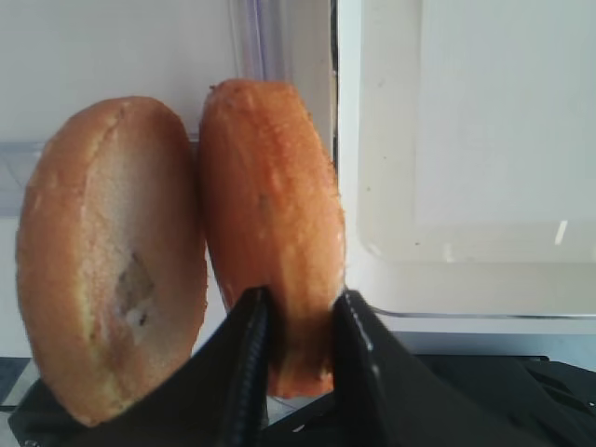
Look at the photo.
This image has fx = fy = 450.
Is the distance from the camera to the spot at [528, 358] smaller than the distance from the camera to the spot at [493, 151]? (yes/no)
no
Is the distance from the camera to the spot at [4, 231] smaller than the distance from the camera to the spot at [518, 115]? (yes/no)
no
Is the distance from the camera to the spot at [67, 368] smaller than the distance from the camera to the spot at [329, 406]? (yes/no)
yes
